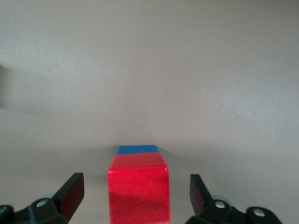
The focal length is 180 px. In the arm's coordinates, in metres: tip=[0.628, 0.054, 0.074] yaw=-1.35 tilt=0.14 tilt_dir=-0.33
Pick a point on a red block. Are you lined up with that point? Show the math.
Red block: at (139, 191)
Going straight down, the gripper lands at: (138, 178)
Gap right in the image ≈ 0.001 m
Gap up in the image ≈ -0.005 m
Image right, in the arm's axes = (cos(yaw), sin(yaw)) = (cos(-1.35), sin(-1.35)) = (0.219, -0.976)
Image up, in the arm's axes = (-sin(yaw), cos(yaw)) = (0.976, 0.219)
Move = gap right × image right + gap up × image up = 0.001 × (0.219, -0.976) + (-0.005) × (0.976, 0.219) = (-0.005, -0.002) m
Target = tip + move = (0.628, 0.054) + (-0.005, -0.002) = (0.623, 0.052) m
Distance to move = √((-0.005)² + (-0.002)²) = 0.005 m
Lined up (within 0.02 m)? 0.005 < 0.02, so yes
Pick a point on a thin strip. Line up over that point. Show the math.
Thin strip: at (137, 149)
Going straight down, the gripper lands at: (138, 178)
Gap right in the image ≈ 0.000 m
Gap up in the image ≈ 0.016 m
Image right, in the arm's axes = (cos(yaw), sin(yaw)) = (cos(-1.35), sin(-1.35)) = (0.219, -0.976)
Image up, in the arm's axes = (-sin(yaw), cos(yaw)) = (0.976, 0.219)
Move = gap right × image right + gap up × image up = 0.000 × (0.219, -0.976) + 0.016 × (0.976, 0.219) = (0.016, 0.004) m
Target = tip + move = (0.628, 0.054) + (0.016, 0.004) = (0.644, 0.058) m
Distance to move = √(0.016² + 0.004²) = 0.016 m
Lined up before the move (within 0.02 m)? 0.016 < 0.02, so yes
